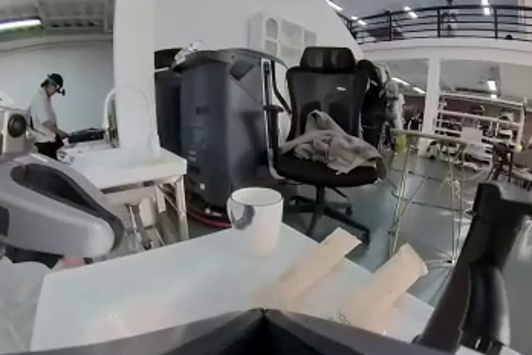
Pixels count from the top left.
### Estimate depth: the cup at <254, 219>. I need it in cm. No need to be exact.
31

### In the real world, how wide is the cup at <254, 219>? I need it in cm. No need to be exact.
7

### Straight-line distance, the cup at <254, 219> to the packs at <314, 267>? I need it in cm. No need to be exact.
10

